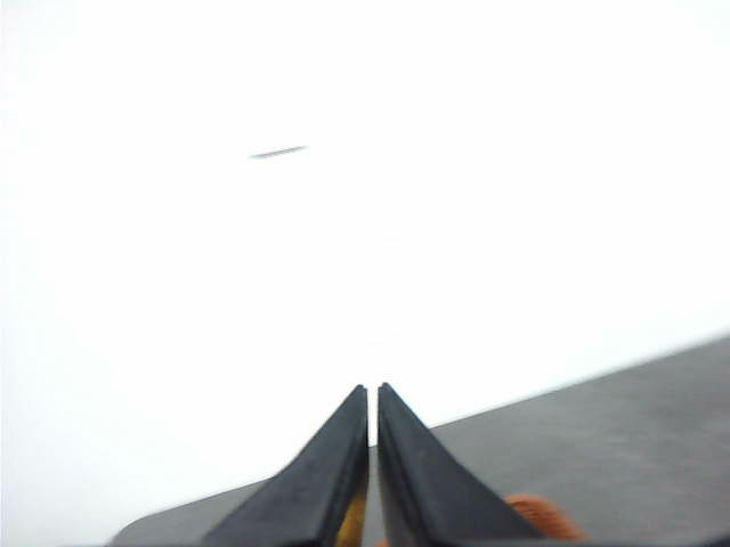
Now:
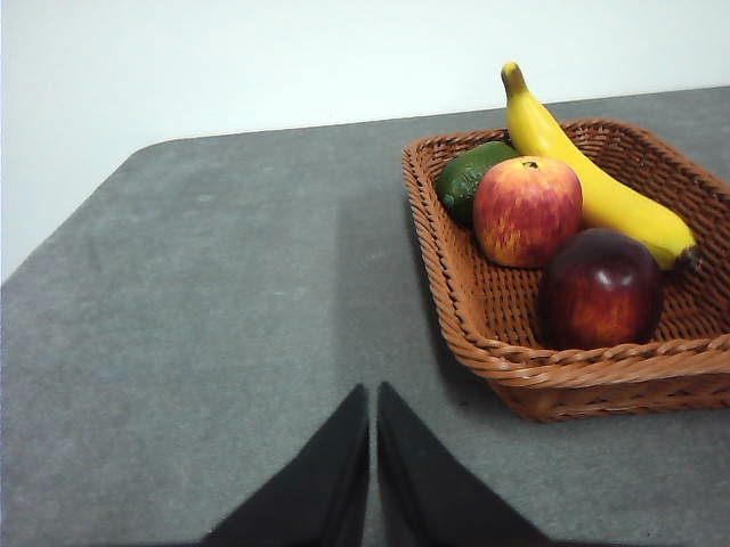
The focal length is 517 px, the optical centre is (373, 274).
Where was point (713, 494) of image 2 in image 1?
out of view
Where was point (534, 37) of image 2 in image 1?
[431, 375]
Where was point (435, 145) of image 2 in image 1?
out of view
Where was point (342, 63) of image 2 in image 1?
[279, 427]
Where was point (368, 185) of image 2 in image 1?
out of view
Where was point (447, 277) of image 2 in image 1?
out of view
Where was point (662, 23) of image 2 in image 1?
[523, 346]
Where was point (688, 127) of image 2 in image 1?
[569, 438]
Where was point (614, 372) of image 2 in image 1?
out of view
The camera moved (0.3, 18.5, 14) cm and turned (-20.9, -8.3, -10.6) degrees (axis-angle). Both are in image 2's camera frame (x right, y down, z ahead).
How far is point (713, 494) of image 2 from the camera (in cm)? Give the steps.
Match in image 1: out of view, so can't triangulate
Depth by eye ~ 22.1 cm
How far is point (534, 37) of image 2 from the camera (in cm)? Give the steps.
Match in image 1: (431, 375)
Lens distortion: small
Without the rotation = (431, 375) rotated by (20.9, 8.3, 10.6) degrees = (506, 202)
Parallax in y = 202 - 37 = 165 px
Pixels from centre = 202 - 274 = -72 px
Depth = (focal length * move down - pixels from centre * move ahead) / parallax = (517 * 18.5 - (-72) * 14) / 165 = (9564.5 - (-1008)) / 165 = 10572.5 / 165 = 64.1 cm
